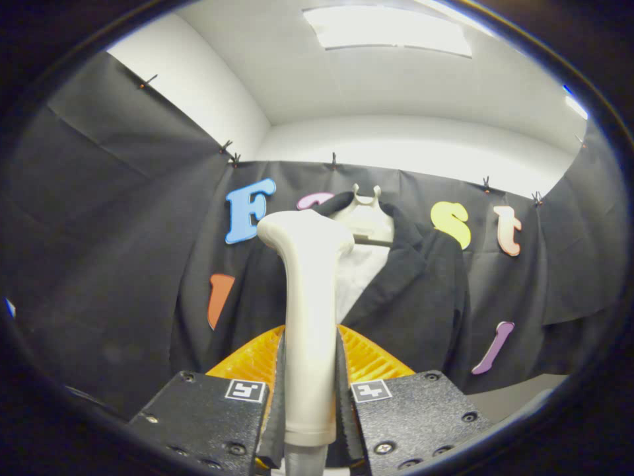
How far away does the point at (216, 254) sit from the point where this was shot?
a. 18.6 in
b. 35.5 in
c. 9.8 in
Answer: b
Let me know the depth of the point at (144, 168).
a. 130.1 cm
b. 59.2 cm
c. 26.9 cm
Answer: b
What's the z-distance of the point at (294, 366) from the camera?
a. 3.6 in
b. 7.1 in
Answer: a
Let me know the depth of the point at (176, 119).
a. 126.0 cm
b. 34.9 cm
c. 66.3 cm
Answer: c
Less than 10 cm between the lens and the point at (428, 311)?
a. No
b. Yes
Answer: a
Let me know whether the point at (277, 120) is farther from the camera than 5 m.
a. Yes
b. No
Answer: b
